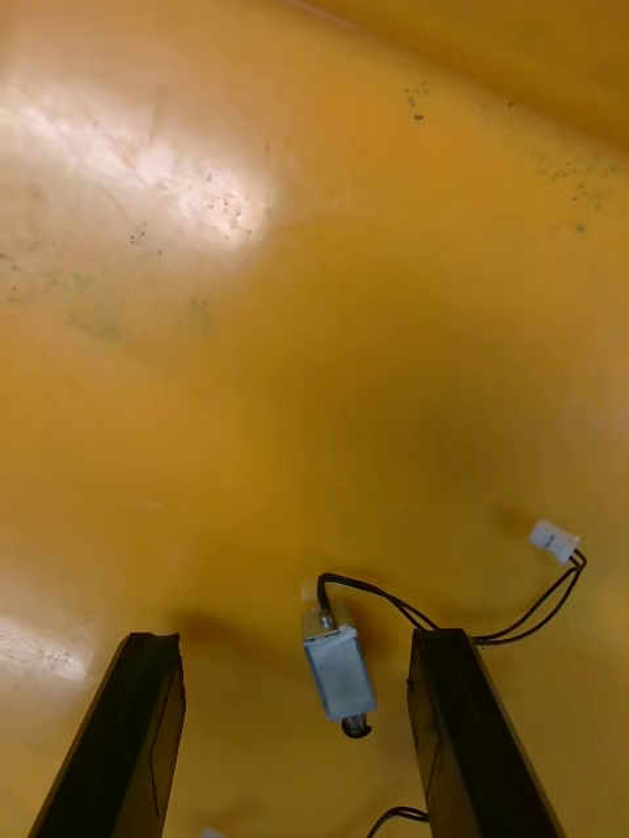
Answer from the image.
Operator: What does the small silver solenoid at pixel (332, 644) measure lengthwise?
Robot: 3.0 cm
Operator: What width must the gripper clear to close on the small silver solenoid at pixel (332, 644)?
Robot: 1.0 cm
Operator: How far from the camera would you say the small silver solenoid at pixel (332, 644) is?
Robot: 10.5 cm
